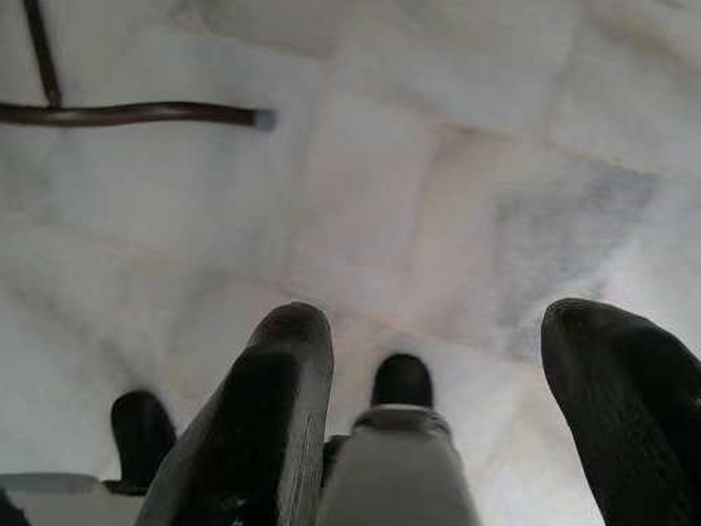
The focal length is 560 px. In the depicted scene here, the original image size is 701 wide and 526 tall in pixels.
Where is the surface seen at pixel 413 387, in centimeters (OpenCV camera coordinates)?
(7.2, 14.1, 62.3)

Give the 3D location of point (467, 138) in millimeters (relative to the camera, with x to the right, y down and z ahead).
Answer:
(140, -148, 663)

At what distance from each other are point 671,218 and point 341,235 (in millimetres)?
383

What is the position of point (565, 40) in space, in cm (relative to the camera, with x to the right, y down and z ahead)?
(25.7, -26.5, 65.8)

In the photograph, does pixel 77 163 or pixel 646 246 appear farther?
pixel 77 163

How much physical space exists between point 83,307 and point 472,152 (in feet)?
1.718

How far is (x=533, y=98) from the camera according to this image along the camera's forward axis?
0.656 metres

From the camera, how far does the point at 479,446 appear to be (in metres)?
0.623

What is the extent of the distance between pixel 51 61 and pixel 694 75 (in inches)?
29.04

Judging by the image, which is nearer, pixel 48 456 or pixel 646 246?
pixel 646 246

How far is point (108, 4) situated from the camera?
82.5 cm

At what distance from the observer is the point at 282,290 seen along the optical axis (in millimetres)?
680

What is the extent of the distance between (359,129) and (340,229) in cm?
12.6

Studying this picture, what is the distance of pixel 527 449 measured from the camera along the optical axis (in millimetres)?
614

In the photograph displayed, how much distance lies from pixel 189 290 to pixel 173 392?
12.7 cm

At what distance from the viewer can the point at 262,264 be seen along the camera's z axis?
68.8 centimetres

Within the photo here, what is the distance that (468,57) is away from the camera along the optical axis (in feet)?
2.210

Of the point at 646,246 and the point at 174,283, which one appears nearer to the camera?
the point at 646,246

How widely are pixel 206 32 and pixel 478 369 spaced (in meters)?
0.562

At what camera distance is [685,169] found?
0.622 m

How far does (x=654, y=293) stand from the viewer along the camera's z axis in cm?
61.3
